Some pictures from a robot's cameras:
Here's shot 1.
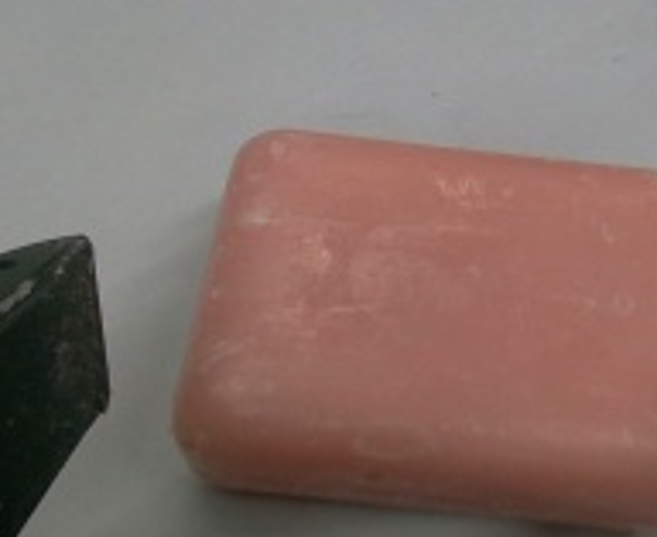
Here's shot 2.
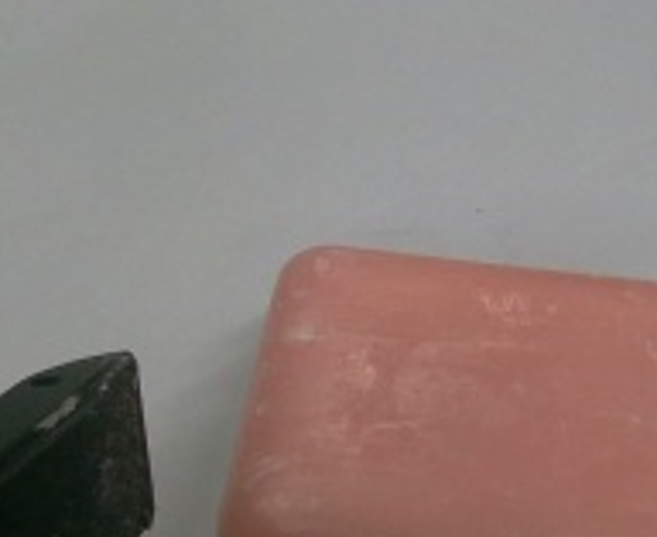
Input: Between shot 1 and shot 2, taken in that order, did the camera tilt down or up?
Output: Up.
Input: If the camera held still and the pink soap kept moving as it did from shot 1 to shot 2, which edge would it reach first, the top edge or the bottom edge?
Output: The bottom edge.
